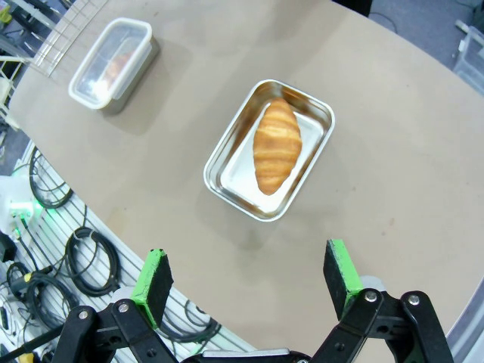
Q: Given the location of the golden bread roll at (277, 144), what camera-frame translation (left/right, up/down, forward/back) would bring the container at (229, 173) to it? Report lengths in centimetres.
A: right 6.9; up 3.8; back 5.8
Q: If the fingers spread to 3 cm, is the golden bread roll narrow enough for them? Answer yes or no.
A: No.
